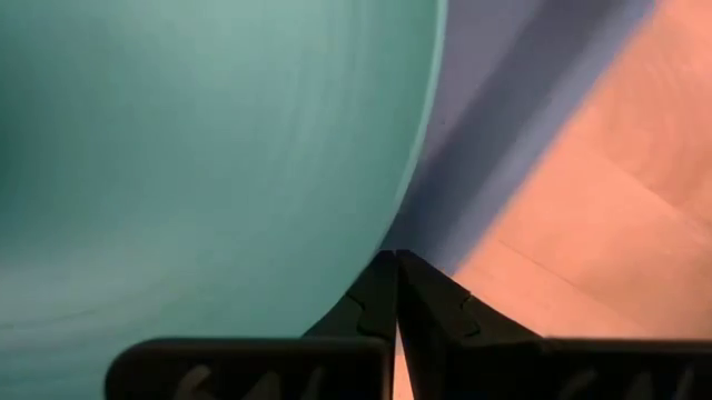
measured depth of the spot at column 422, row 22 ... 4.2 inches
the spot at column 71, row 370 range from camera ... 4.9 inches
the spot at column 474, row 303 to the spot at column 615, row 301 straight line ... 4.5 inches
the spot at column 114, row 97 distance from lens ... 4.4 inches
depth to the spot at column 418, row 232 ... 5.1 inches
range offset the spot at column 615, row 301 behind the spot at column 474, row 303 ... 3.0 inches
